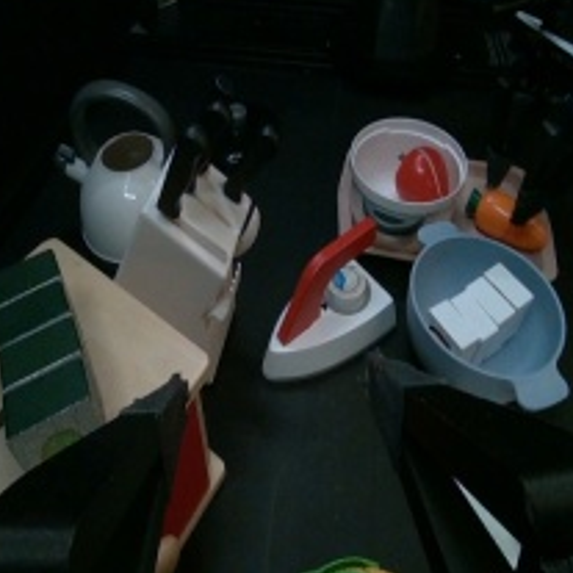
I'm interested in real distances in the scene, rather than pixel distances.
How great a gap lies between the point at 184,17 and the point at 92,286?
0.60 metres

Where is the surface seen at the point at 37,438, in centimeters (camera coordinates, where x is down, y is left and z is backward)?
(5.0, 10.8, -18.1)

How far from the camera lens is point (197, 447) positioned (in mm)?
266

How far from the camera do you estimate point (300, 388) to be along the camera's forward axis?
1.195 feet

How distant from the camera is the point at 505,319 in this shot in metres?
0.34

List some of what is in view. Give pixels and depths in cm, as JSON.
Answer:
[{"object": "cleaver", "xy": [184, 170], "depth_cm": 25.6}, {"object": "knife block", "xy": [203, 225], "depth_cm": 29.4}, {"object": "blue-grey bowl", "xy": [530, 350], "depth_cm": 35.1}, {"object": "white kettle", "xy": [112, 170], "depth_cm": 43.5}]

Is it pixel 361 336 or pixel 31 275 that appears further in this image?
pixel 361 336

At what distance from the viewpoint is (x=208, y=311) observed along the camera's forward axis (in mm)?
311

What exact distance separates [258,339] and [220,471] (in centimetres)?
10.6

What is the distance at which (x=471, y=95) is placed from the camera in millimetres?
631

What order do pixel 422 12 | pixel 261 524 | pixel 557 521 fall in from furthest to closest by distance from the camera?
1. pixel 422 12
2. pixel 261 524
3. pixel 557 521

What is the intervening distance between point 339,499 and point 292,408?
6.8cm

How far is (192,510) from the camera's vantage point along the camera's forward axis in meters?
0.29

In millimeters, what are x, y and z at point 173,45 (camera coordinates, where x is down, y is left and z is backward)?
(-288, 181, -698)

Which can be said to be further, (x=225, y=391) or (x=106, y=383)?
(x=225, y=391)

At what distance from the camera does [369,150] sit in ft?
1.59

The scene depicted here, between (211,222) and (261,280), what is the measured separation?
0.14m

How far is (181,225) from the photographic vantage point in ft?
0.93
